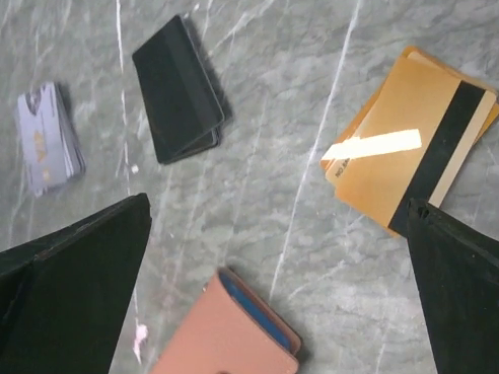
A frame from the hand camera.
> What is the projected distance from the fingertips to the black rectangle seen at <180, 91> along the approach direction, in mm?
146
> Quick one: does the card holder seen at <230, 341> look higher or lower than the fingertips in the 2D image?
lower
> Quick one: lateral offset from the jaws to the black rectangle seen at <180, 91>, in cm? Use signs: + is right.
-7.2
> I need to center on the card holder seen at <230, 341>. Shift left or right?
left
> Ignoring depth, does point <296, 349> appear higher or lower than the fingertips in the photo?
lower
